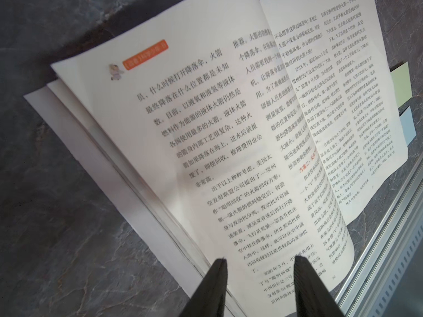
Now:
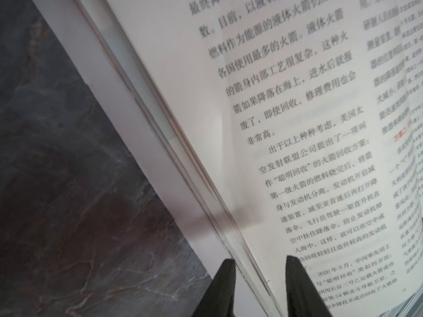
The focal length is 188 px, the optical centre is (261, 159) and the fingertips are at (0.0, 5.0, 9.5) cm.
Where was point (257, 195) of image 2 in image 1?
[208, 221]
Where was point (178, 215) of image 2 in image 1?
[151, 243]
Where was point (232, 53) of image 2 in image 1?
[178, 132]
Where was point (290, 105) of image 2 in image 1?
[221, 159]
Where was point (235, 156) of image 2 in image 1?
[188, 195]
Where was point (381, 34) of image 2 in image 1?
[275, 109]
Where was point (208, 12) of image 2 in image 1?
[158, 111]
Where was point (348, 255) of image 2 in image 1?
[283, 256]
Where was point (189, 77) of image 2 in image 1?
[150, 149]
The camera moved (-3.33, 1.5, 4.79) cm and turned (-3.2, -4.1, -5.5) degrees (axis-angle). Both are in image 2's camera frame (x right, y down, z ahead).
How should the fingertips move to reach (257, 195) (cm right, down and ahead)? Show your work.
Same point in image 1: (208, 221)
Lens distortion: small
Corrected for the turn = (208, 221) rotated by (3.2, 4.1, 5.5) degrees = (218, 204)
Shift in x = 218 − 257 = -39 px
Pixels from centre = 218 − 261 = -43 px
Depth = (focal length × move right − pixels from centre × move ahead) ÷ shift = (188 × (-3.33) − (-43) × 4.79) ÷ (-39) = (-626.04 − (-205.97)) ÷ (-39) = -420.07 ÷ (-39) = 10.8 cm
Right of the camera ≈ -0.2 cm
Down from the camera ≈ 1.9 cm
From the fingertips = (right, down, depth) − fingertips = (-0.2, 1.9, 10.8) − (0.0, 5.0, 9.5) = (-0.2, -3.1, 1.3) cm
Would closing now pinch that exact spot? no
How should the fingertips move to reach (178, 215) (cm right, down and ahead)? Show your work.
Same point in image 1: (151, 243)
Lens distortion: small, but non-square pixels can throw off triangulation
Estimated depth ≈ 11.8 cm
Right of the camera ≈ -5.2 cm
Down from the camera ≈ 3.3 cm
From the fingertips = (right, down, depth) − fingertips = (-5.2, 3.3, 11.8) − (0.0, 5.0, 9.5) = (-5.2, -1.7, 2.3) cm
Would closing now pinch that exact spot? no
